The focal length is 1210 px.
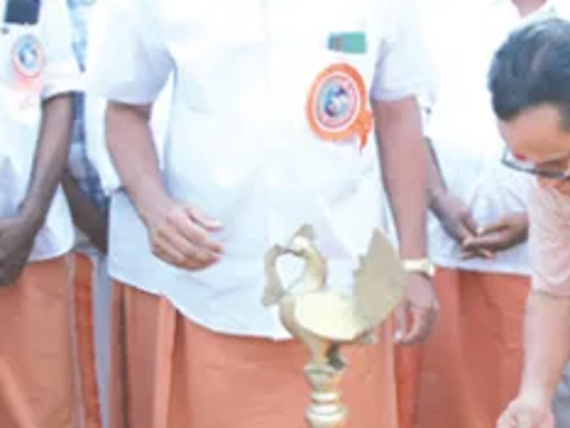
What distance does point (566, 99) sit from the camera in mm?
1888

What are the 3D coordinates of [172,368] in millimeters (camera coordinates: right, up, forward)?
(-256, -357, 2858)

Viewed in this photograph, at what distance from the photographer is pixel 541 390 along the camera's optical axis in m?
2.21

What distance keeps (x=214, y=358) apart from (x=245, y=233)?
0.97 feet

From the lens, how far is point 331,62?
8.77 ft

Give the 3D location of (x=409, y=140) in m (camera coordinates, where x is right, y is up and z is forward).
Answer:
(0.30, 0.18, 2.87)

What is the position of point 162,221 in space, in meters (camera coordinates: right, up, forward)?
(-0.25, -0.01, 2.59)

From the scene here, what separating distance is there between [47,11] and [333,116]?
95cm

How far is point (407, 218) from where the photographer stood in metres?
2.84

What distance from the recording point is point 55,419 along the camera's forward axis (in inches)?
131

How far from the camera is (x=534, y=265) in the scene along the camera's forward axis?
7.78ft

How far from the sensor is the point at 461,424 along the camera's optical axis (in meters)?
3.67

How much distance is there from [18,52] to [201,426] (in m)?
1.09

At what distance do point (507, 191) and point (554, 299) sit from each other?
114 centimetres

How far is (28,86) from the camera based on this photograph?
126 inches

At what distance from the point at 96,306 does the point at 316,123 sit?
54.5 inches

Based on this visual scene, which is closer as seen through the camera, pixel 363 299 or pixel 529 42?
pixel 363 299

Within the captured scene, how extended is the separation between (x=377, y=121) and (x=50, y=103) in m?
0.91

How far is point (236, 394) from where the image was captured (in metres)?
2.74
